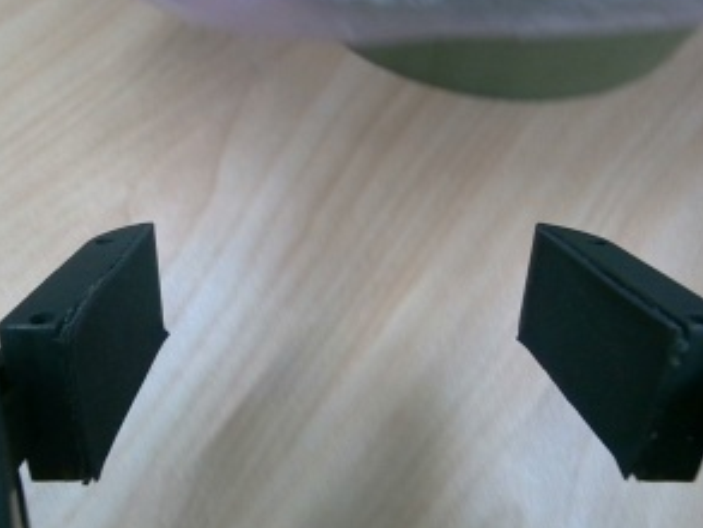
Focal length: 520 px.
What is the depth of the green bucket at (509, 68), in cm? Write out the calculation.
Real size ≈ 1.9 cm
Edge pixels: (521, 39), (524, 96)
Apparent size = √((524 - 521)² + (96 - 39)²) = 57 px
Depth = focal length × real size / apparent size = 520 × 1.9 / 57 = 17.3 cm
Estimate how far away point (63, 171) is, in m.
0.162
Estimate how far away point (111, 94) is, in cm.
17.8
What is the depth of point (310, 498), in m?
0.116
